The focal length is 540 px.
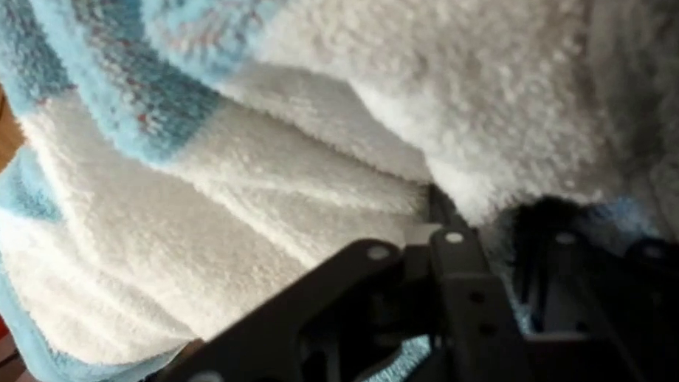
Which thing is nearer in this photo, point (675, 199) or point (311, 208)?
point (675, 199)

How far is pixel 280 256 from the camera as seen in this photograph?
0.588 feet

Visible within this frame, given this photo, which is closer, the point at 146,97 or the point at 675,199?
the point at 675,199

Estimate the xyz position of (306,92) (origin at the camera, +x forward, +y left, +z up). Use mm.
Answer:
(124, 7, 22)

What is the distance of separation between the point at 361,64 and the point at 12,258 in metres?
0.259

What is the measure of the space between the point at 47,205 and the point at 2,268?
0.198ft

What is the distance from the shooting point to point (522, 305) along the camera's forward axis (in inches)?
5.73

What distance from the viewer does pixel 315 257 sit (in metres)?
0.162

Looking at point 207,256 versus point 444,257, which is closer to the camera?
point 444,257

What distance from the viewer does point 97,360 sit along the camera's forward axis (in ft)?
1.037

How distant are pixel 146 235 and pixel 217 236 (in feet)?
0.073

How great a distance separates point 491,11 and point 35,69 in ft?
0.438

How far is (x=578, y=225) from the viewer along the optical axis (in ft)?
0.422

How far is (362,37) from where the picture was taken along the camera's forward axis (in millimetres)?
98

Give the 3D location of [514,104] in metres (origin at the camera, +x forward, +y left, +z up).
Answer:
(0.097, -0.032, 0.016)

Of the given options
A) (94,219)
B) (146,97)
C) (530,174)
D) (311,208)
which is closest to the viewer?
(530,174)

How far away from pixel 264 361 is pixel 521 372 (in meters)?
0.041

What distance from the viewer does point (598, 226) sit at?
125mm

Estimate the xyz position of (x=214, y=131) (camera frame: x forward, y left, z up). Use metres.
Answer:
(0.139, 0.031, 0.015)

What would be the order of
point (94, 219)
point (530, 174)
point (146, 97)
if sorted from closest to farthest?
point (530, 174) → point (146, 97) → point (94, 219)

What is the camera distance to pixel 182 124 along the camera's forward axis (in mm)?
138

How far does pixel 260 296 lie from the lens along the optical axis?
7.27 inches
